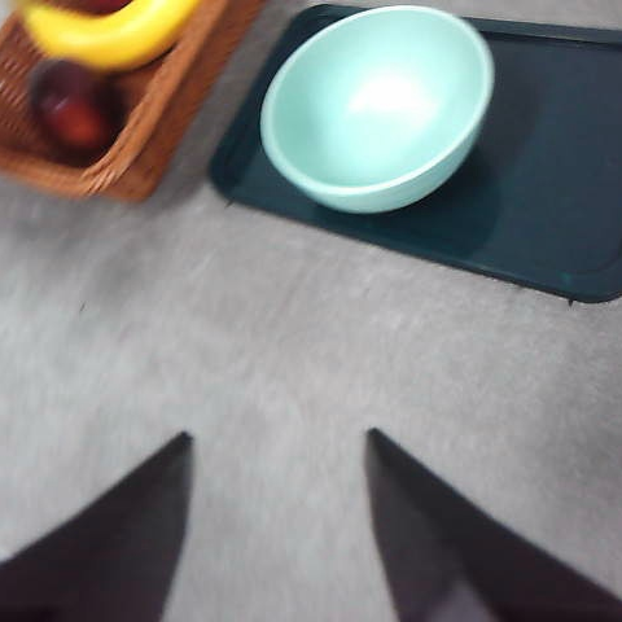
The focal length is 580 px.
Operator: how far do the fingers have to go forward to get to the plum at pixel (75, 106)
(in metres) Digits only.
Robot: 0.324
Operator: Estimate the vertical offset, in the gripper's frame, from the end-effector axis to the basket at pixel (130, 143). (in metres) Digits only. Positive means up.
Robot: +0.037
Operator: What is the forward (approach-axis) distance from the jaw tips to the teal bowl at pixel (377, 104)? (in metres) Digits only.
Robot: 0.285
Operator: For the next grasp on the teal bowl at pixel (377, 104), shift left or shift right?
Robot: right
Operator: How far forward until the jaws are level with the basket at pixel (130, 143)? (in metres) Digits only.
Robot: 0.269
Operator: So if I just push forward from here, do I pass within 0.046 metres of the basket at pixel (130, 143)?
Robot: Nope
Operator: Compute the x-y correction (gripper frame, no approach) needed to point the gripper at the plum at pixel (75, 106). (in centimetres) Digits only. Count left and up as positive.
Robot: [+13.8, +5.6]
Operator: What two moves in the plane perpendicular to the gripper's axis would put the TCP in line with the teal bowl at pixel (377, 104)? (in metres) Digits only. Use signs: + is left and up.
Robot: [-0.063, +0.059]
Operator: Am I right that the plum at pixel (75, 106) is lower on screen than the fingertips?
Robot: Nope
